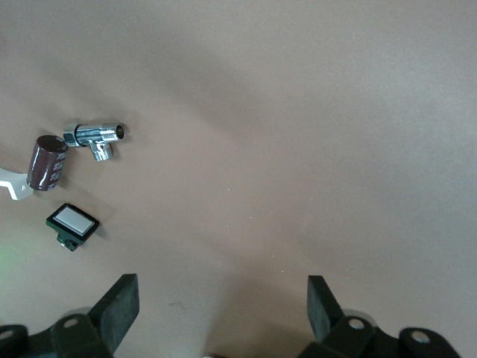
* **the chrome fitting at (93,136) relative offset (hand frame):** 13.8 cm to the left, then 9.7 cm up, then 13.4 cm forward
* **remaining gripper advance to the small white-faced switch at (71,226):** 18.4 cm
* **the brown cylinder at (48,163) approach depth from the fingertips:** 15.2 cm
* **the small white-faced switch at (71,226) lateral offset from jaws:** 19.5 cm to the left
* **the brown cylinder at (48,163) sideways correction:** 19.8 cm to the left
